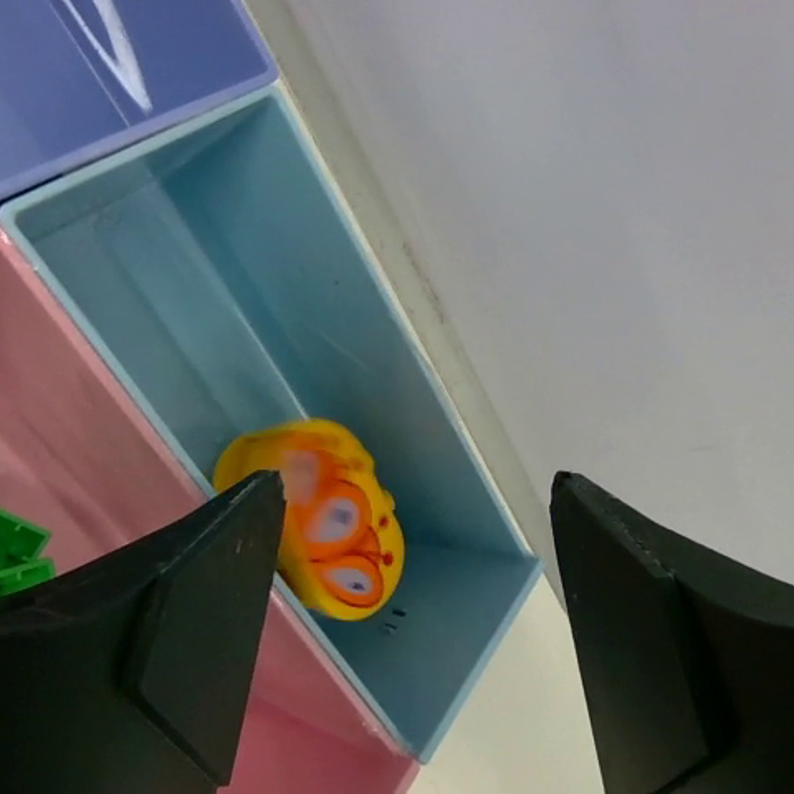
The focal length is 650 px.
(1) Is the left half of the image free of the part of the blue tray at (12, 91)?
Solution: no
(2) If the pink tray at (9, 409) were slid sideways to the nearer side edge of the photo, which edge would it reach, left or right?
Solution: left
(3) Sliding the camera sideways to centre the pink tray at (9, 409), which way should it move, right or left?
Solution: left
